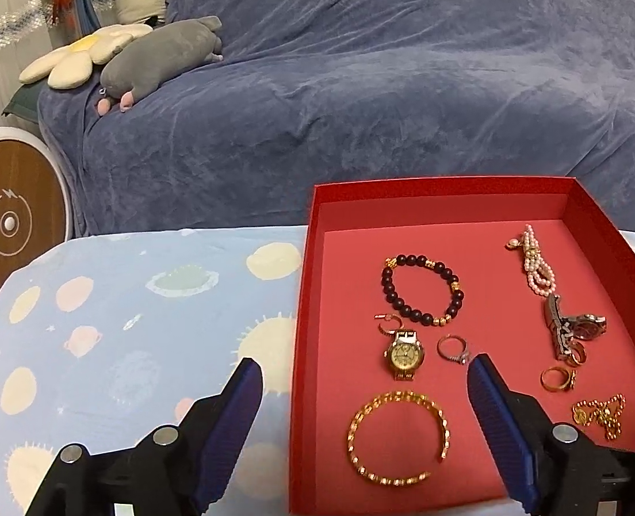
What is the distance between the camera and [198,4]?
3.547 ft

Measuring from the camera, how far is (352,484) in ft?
0.53

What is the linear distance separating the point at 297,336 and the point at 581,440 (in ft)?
0.48

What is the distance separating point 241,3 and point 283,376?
4.410 feet

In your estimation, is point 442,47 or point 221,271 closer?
point 221,271

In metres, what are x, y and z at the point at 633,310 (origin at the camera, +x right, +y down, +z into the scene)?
(0.229, 0.037, 0.182)

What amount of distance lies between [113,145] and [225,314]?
0.83 meters

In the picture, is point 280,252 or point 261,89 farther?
point 261,89

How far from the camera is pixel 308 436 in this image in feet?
0.56

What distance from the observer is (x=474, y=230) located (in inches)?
11.57

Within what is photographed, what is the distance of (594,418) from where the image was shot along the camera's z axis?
15.3 centimetres

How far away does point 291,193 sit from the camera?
0.80 metres

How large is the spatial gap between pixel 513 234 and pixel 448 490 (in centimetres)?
22.4

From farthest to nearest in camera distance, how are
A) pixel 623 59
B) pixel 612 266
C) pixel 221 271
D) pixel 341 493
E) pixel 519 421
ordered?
pixel 623 59, pixel 221 271, pixel 612 266, pixel 341 493, pixel 519 421

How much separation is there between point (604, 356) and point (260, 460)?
0.24 meters

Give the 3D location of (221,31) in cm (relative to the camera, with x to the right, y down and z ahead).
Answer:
(-37.5, -81.2, 107.1)

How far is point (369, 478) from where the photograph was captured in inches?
6.33

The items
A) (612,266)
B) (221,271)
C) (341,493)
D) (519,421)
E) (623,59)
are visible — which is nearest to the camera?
(519,421)

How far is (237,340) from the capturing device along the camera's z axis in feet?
0.81

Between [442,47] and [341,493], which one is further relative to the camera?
[442,47]

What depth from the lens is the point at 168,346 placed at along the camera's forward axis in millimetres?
253

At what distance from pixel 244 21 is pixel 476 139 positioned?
0.95 metres

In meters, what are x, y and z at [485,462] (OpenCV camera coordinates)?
(0.089, 0.113, 0.156)
